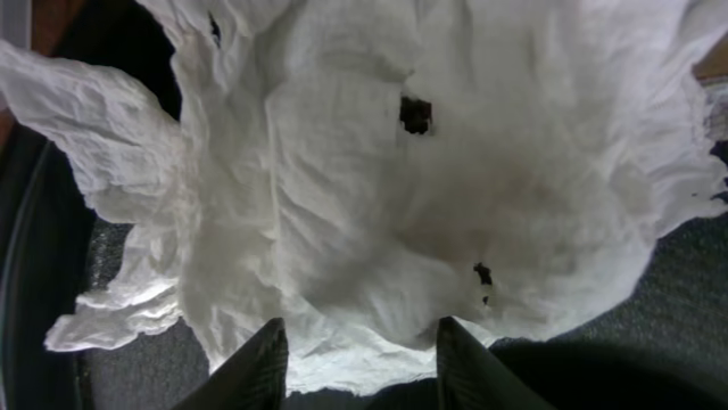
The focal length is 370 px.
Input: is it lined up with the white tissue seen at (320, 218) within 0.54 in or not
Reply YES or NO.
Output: NO
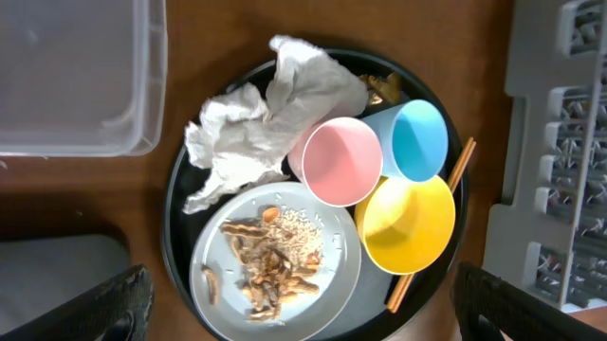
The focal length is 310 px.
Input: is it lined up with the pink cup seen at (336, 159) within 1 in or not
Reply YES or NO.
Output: NO
